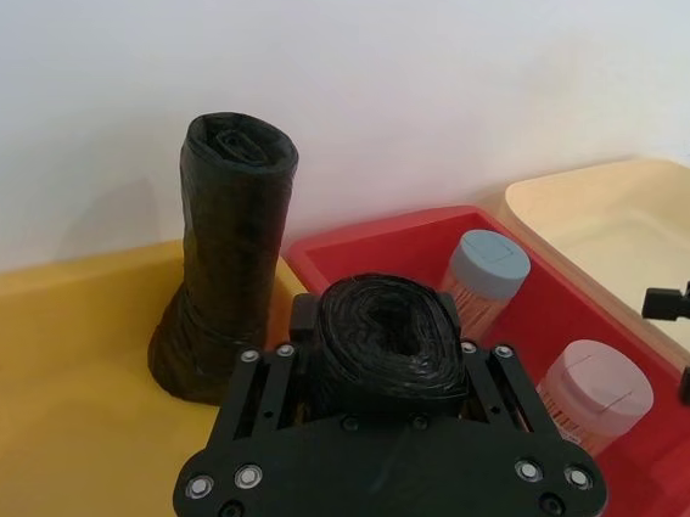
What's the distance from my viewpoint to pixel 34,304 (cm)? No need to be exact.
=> around 24 cm
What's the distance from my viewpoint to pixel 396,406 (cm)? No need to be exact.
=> around 13 cm
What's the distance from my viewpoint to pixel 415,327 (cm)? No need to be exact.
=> around 15 cm
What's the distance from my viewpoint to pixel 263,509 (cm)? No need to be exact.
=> around 11 cm
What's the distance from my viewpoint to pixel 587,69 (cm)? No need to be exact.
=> around 42 cm
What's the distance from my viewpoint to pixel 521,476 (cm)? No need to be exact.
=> around 11 cm
